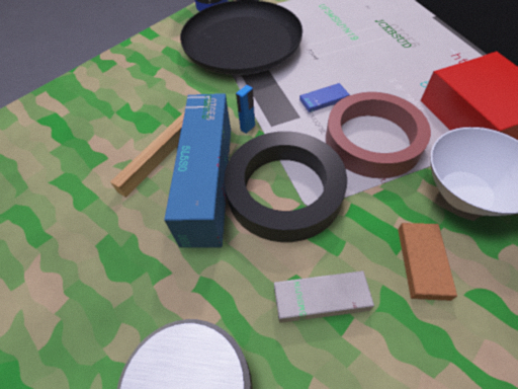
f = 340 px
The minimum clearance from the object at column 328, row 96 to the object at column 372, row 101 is 1.6cm.
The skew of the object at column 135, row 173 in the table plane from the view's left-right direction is 57 deg.
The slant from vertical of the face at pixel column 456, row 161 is 36 deg.
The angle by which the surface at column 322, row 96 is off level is 0 deg.
